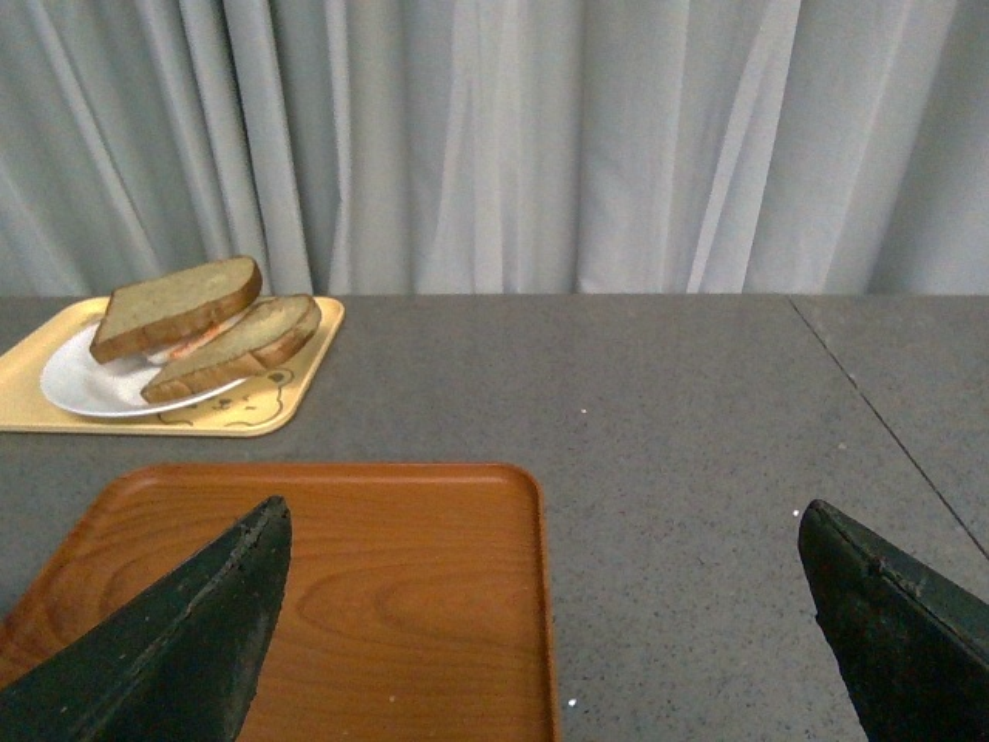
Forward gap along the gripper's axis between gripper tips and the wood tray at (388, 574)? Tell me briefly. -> It's 18.9 centimeters.
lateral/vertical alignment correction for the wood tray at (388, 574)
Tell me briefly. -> About 7.3 centimeters left and 22.2 centimeters down.
